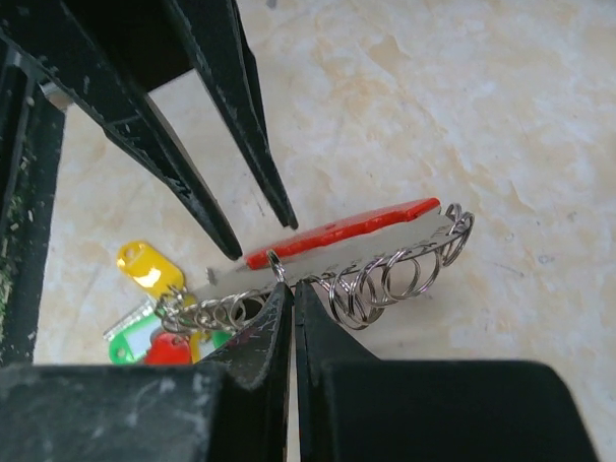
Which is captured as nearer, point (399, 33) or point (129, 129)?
point (129, 129)

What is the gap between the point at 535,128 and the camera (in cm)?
28.4

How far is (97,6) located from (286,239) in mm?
149

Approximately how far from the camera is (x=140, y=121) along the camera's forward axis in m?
0.108

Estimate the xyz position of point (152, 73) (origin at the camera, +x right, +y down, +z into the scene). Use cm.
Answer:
(-5.9, -6.0, 15.0)

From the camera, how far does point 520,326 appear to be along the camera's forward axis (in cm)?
23.0

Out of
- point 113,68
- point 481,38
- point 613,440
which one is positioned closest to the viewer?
point 113,68

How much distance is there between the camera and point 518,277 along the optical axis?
0.791 ft

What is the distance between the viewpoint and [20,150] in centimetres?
29.1

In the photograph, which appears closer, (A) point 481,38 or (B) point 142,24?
(B) point 142,24

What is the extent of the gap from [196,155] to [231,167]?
2.6 centimetres

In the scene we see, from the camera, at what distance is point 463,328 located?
0.229m

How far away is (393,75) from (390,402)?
0.303m

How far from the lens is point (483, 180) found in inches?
10.52

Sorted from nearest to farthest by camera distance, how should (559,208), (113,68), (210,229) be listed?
(113,68) → (210,229) → (559,208)

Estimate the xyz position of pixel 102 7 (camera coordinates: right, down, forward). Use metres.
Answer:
(-0.062, -0.067, 0.119)

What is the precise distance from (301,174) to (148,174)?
4.04 inches

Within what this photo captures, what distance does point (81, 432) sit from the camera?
0.105 ft

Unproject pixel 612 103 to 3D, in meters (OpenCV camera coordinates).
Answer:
(0.225, -0.094, 0.293)

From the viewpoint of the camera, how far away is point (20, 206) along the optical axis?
27.5 centimetres

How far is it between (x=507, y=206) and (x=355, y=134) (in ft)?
0.368

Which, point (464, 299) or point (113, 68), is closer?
point (113, 68)

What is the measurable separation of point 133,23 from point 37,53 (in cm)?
4.4
